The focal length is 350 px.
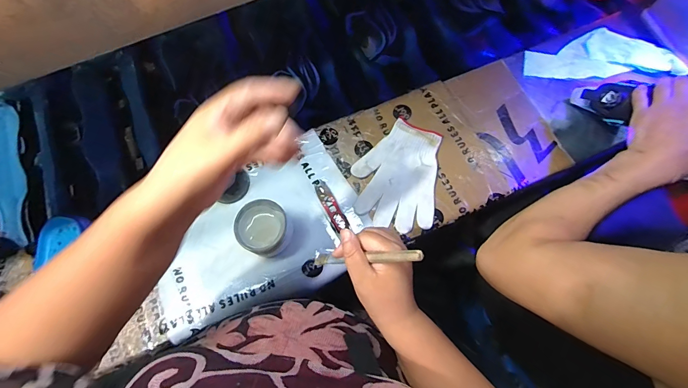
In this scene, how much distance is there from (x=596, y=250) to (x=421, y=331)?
203 mm

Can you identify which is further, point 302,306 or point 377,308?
point 302,306

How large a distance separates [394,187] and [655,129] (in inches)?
14.08

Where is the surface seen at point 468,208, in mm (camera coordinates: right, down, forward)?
(210, 24, 591)

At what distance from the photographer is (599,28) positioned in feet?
2.253

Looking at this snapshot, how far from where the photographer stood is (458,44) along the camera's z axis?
2.534ft

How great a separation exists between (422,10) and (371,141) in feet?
1.115

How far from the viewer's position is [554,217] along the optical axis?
43.0 centimetres

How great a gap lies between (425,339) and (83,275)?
1.054 ft

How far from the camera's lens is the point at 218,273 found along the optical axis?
0.568m

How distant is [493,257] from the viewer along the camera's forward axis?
0.454 m

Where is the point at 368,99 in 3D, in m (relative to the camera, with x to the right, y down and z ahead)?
(0.047, -0.179, 0.665)

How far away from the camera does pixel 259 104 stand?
1.014 feet

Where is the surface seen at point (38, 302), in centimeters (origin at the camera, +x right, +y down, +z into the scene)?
(-24.0, 8.5, 27.6)

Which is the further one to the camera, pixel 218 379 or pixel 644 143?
pixel 644 143

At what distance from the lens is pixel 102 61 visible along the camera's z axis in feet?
2.389

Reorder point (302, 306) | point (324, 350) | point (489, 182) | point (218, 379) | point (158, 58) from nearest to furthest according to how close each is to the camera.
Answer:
1. point (218, 379)
2. point (324, 350)
3. point (302, 306)
4. point (489, 182)
5. point (158, 58)

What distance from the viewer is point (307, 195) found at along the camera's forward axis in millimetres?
600

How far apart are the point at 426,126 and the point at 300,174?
0.245 meters

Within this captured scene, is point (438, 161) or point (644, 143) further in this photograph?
point (438, 161)

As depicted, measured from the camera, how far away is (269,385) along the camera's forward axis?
267 millimetres

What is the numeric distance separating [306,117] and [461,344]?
673mm

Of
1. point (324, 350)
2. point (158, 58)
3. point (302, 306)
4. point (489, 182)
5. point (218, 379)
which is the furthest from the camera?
point (158, 58)
